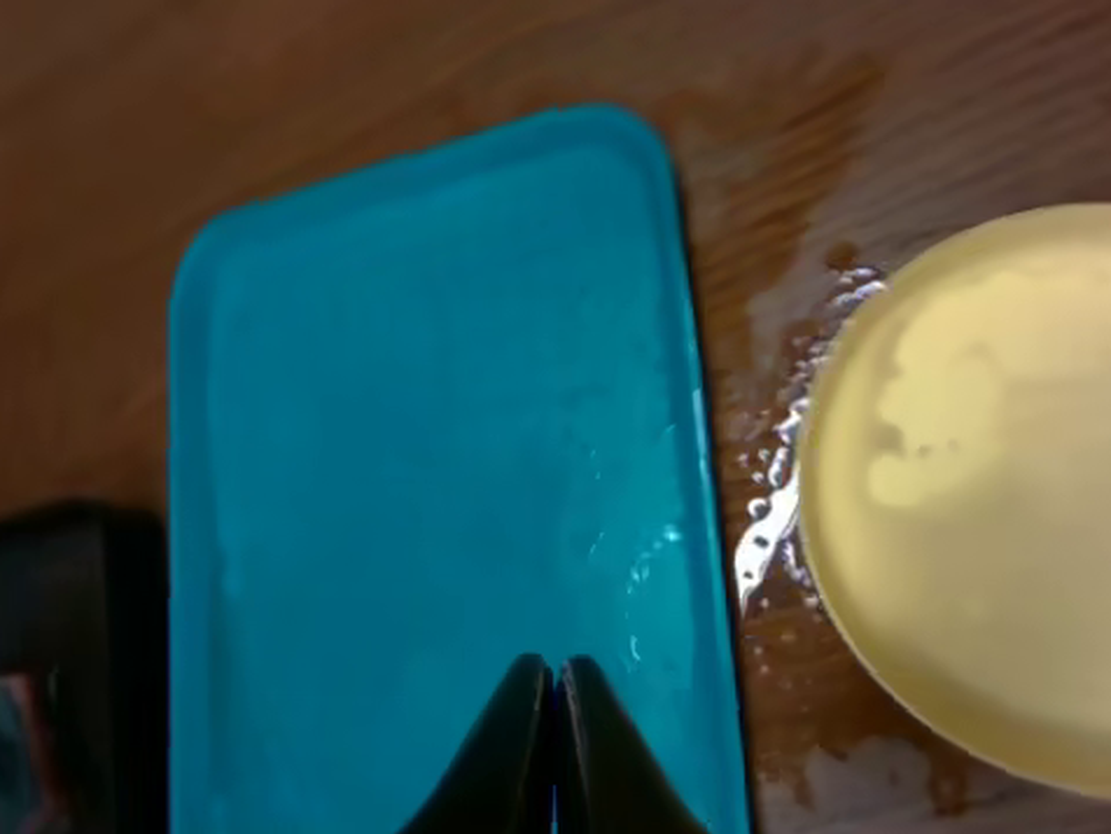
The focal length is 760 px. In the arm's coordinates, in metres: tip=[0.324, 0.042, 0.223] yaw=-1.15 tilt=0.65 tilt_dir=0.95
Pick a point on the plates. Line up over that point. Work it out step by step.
Plates: pixel (1049, 494)
Spot straight below the gripper: (756, 567)
Offset right in the image ~ 0.103 m
Offset up in the image ~ 0.029 m
Image right, in the arm's axes = (cos(yaw), sin(yaw)) = (cos(-1.15), sin(-1.15)) = (0.408, -0.913)
Image up, in the arm's axes = (-sin(yaw), cos(yaw)) = (0.913, 0.408)
Move = offset right * image right + offset up * image up = 0.103 * (0.408, -0.913) + 0.029 * (0.913, 0.408) = (0.069, -0.082) m
Goal = tip + move = (0.324, 0.042) + (0.069, -0.082) = (0.393, -0.040) m
Length of the move = sqrt(0.069**2 + (-0.082)**2) = 0.107 m
Already lined up (within 0.02 m)? 0.107 >= 0.02, so no
